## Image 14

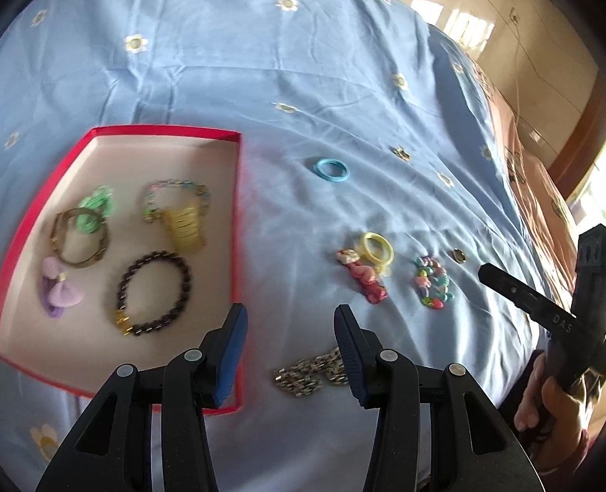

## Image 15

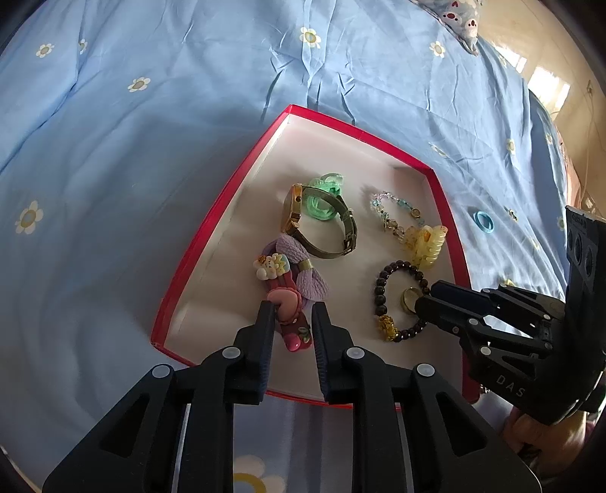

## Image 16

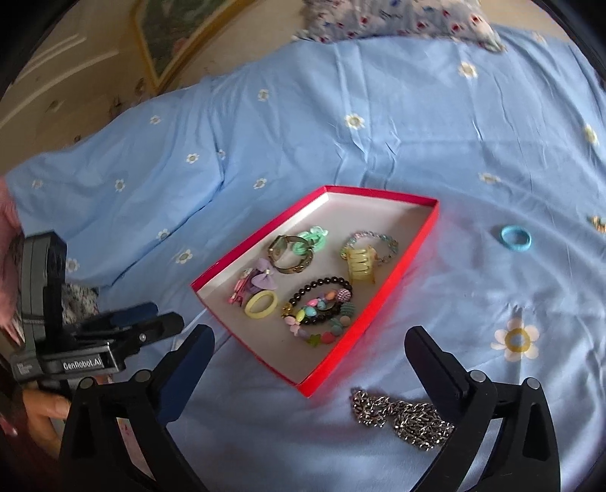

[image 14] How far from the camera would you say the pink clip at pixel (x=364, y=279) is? 19.9 cm
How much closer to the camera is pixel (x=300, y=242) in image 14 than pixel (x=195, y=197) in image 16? 50.1 cm
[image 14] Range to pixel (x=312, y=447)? 11.3 cm
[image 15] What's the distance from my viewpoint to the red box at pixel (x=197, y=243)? 11.8 cm
